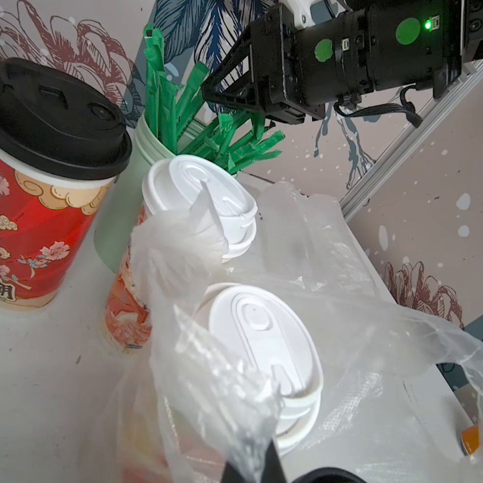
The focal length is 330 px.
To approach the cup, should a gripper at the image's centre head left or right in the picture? left
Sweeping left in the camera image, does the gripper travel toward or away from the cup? toward
